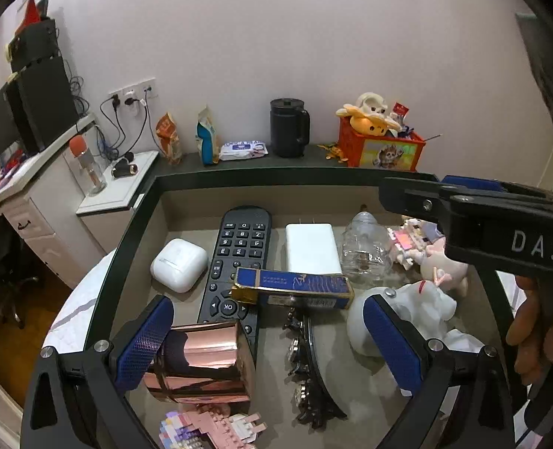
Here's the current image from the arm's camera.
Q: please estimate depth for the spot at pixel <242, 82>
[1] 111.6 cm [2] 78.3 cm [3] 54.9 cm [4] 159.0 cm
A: 2
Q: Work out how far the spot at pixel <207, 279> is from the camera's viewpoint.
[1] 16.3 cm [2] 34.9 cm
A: 1
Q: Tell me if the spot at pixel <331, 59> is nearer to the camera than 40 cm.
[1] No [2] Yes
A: 1
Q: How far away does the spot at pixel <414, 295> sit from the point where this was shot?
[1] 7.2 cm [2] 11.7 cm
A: 2
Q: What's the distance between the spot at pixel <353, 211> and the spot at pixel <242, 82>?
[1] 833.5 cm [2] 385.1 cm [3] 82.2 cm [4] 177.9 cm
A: 3
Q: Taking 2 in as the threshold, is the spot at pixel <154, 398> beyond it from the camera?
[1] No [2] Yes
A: 2
